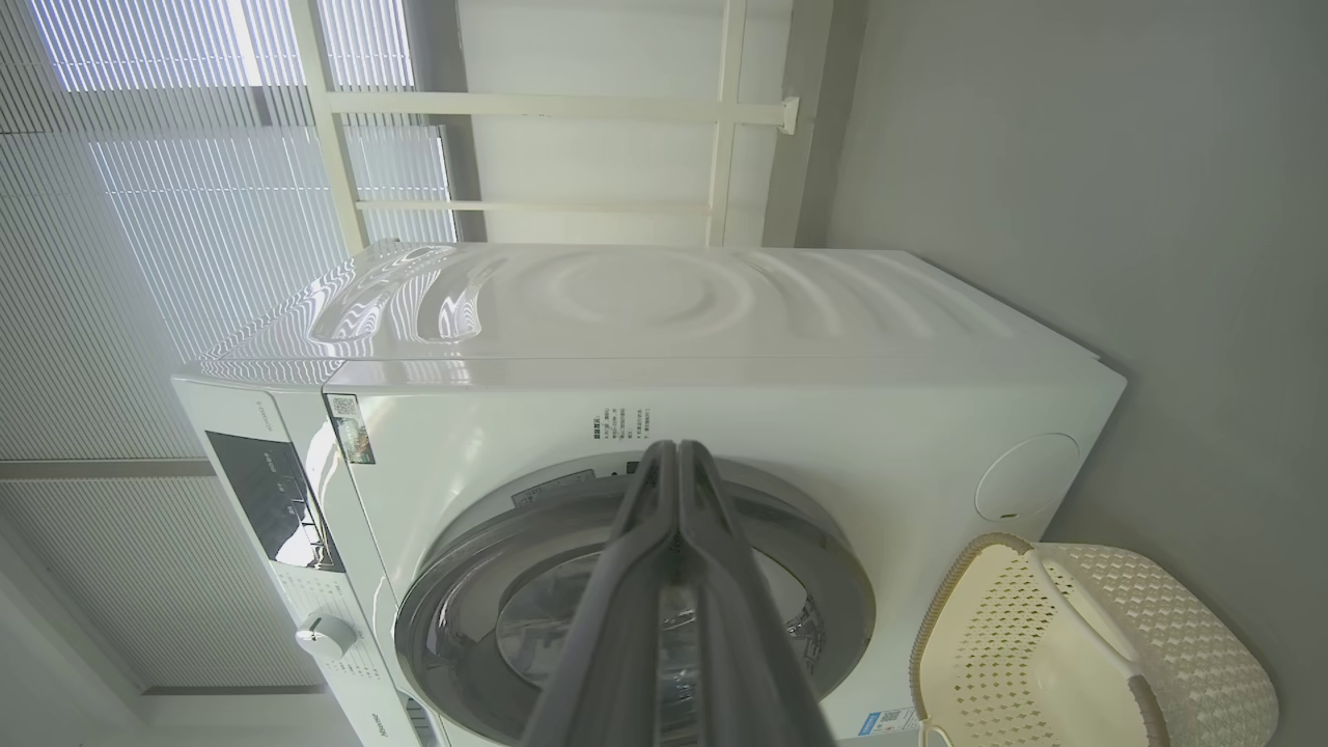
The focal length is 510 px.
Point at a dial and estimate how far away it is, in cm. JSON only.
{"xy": [323, 635], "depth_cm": 52.0}
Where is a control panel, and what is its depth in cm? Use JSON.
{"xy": [276, 499], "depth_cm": 44.8}
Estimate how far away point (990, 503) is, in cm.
50.7
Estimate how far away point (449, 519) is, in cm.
46.4
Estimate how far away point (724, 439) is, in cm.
43.9
